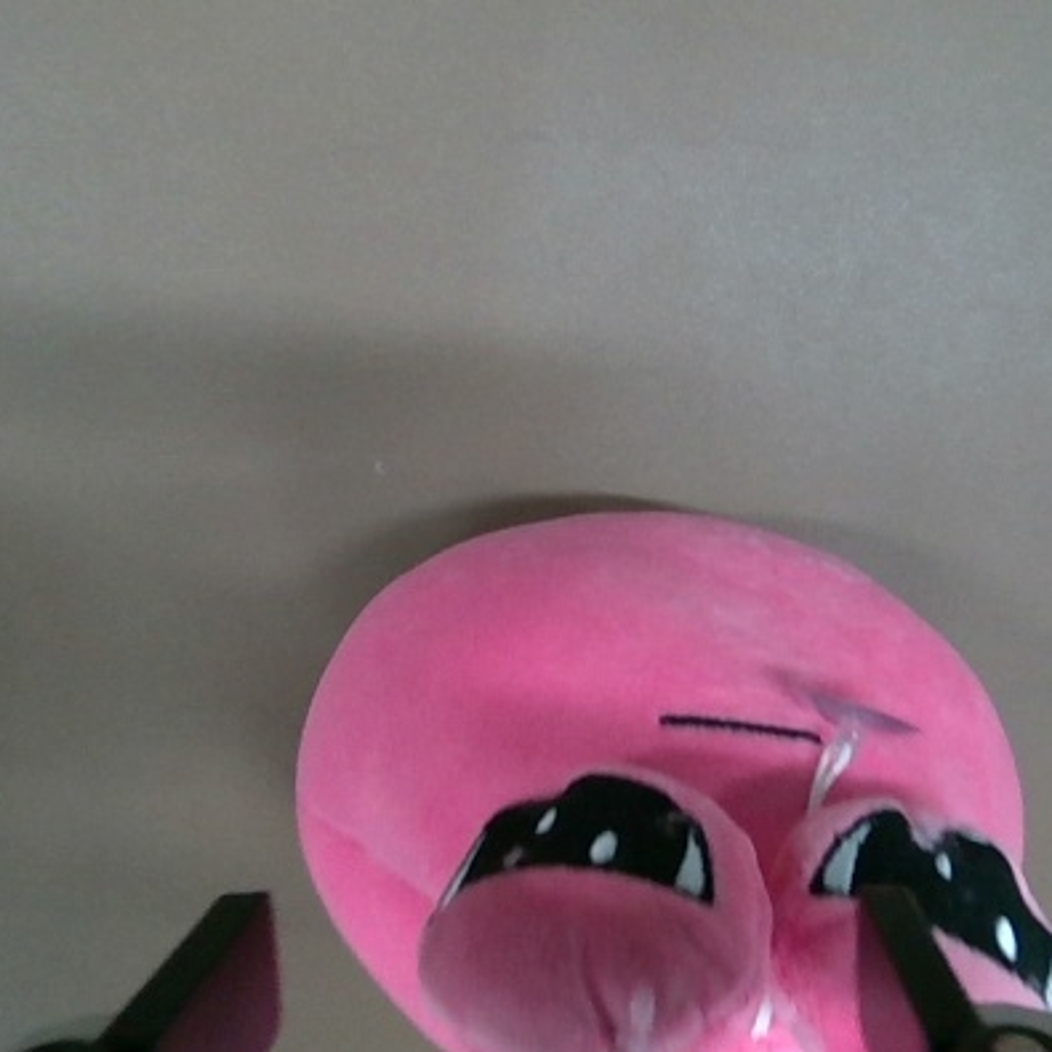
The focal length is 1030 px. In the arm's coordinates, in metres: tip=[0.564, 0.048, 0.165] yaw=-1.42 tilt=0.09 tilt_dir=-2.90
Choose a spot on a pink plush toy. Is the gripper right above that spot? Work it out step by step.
Pink plush toy: at (632, 893)
Going straight down, the gripper lands at: (567, 912)
Gap right in the picture ≈ 0.011 m
Gap up in the picture ≈ 0.003 m
Picture right, in the arm's axes = (cos(yaw), sin(yaw)) = (cos(-1.42), sin(-1.42)) = (0.150, -0.989)
Picture up, in the arm's axes = (-sin(yaw), cos(yaw)) = (0.989, 0.150)
Move = gap right × picture right + gap up × picture up = 0.011 × (0.150, -0.989) + 0.003 × (0.989, 0.150) = (0.005, -0.010) m
New position = tip + move = (0.564, 0.048) + (0.005, -0.010) = (0.569, 0.038) m
Distance to move = √(0.005² + (-0.010)²) = 0.011 m
Lined up (within 0.02 m)? 0.011 < 0.02, so yes
